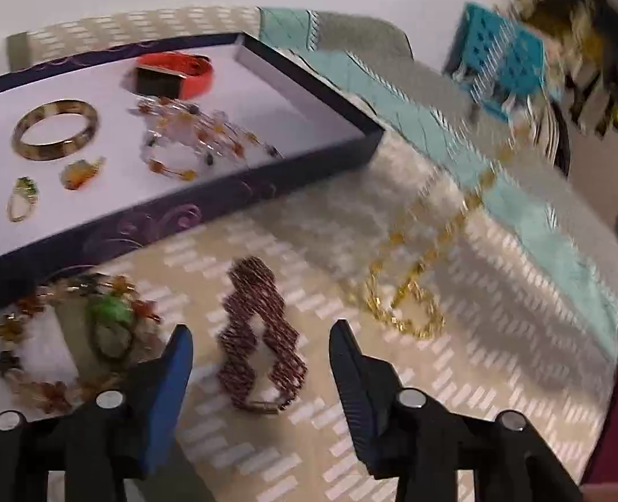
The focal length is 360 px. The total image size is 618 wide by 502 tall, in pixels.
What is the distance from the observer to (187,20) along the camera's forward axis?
308 millimetres

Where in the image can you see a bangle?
(55, 130)

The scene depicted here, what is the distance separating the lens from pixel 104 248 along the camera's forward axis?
0.451 feet

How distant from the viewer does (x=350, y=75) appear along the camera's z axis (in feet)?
1.217

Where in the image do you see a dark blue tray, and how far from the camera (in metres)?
(200, 214), 0.169 metres

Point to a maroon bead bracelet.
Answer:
(258, 336)

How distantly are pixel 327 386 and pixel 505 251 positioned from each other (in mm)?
184

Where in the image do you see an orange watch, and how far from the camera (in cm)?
[174, 75], 22.1 cm

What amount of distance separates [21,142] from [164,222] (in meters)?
0.127

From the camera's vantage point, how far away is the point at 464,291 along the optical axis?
0.669ft

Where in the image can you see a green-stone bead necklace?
[73, 342]

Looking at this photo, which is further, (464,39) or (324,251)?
(464,39)

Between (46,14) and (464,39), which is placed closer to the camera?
(46,14)

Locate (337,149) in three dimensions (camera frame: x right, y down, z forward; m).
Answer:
(0.018, -0.062, 0.210)

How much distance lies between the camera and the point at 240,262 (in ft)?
0.558

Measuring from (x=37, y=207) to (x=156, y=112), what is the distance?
0.330 feet

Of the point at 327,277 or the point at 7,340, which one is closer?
the point at 7,340

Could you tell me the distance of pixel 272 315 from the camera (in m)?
0.157

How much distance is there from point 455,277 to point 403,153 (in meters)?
0.126

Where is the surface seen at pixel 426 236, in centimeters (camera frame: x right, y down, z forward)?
(7.7, -0.9, 22.5)

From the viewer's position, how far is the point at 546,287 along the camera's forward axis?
9.25 inches

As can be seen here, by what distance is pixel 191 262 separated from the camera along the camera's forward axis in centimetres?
16.2
